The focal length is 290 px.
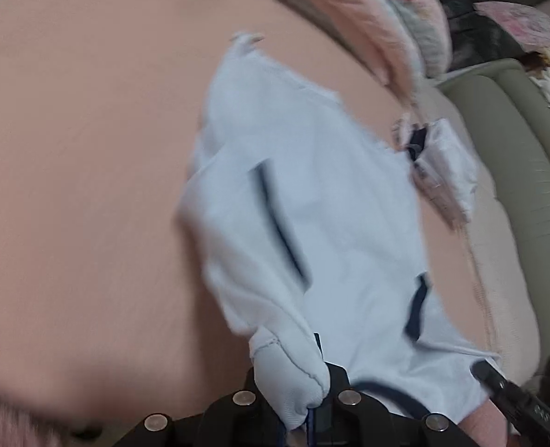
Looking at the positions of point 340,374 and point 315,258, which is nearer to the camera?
point 340,374

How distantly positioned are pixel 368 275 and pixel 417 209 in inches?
11.40

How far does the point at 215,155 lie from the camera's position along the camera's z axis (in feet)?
0.78

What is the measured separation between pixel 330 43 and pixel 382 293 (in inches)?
26.31

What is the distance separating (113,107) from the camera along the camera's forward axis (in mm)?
224

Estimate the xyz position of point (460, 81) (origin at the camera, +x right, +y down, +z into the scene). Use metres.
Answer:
(1.037, -0.876, 1.266)

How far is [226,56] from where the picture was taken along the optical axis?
347 mm

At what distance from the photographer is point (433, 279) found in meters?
0.44

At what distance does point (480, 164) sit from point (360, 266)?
1.07 meters

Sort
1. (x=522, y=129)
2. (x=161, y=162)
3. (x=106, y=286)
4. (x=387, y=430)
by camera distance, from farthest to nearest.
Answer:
(x=522, y=129)
(x=161, y=162)
(x=106, y=286)
(x=387, y=430)

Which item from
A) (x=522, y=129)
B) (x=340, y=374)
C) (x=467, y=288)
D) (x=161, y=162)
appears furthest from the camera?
(x=522, y=129)

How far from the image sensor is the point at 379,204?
14.68 inches

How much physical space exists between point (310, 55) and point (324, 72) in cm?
5.1

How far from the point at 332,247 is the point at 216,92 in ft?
0.69

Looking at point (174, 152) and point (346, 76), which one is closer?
point (174, 152)

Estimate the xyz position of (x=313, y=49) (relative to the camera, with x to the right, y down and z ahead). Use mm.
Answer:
(76, -394, 553)

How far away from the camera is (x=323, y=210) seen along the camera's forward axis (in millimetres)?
290

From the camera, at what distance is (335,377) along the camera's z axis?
85mm

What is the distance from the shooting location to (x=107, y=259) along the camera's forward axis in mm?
173

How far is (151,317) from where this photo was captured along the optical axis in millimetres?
172

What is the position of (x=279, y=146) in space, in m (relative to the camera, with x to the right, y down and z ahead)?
(0.004, -0.080, 0.291)

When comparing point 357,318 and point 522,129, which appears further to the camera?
point 522,129

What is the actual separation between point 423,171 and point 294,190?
0.38 metres
